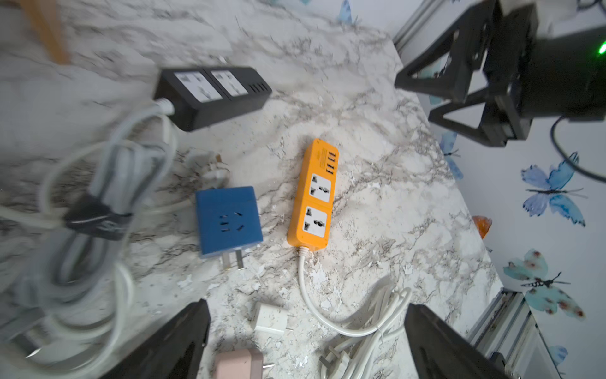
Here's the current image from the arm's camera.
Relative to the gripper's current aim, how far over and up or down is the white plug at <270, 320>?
Left: 40 mm, then down: 139 mm
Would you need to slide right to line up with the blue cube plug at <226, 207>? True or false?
False
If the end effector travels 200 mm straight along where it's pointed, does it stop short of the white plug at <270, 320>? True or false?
False
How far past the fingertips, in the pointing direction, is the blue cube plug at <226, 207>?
127 mm
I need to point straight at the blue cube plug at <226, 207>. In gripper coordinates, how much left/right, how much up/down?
Left: 82 mm, then down: 23 mm
